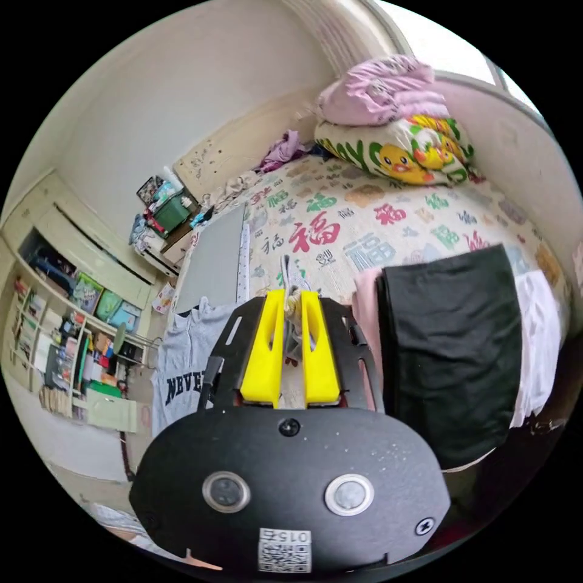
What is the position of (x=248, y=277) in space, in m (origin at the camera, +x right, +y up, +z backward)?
(-0.215, 0.094, -0.795)

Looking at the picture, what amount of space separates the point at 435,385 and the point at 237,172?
236.7cm

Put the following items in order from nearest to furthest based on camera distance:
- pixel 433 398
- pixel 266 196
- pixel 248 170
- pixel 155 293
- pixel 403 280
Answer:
pixel 433 398, pixel 403 280, pixel 266 196, pixel 248 170, pixel 155 293

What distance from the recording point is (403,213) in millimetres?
612

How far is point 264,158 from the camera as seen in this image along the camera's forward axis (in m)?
1.517

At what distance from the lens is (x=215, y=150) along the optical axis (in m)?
1.431

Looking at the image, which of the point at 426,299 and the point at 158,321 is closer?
the point at 426,299

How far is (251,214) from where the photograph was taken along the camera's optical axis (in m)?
1.144

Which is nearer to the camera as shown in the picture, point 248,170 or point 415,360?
point 415,360

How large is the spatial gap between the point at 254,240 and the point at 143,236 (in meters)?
1.862

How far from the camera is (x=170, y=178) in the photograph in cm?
150.1

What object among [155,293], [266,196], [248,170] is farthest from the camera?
[155,293]

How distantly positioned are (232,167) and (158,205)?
1005 millimetres

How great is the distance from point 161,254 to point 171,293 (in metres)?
0.541

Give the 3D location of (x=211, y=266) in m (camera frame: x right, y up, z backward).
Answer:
(-0.517, 0.193, -1.000)

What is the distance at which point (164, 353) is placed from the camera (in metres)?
0.782

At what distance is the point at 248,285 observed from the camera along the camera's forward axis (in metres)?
0.764

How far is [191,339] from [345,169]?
141.5cm

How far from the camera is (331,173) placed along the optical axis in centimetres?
102.3

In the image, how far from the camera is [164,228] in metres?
1.760

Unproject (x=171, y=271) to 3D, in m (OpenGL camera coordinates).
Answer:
(-1.809, 0.376, -2.170)

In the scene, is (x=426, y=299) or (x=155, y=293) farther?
(x=155, y=293)

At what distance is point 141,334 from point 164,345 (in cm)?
204.5
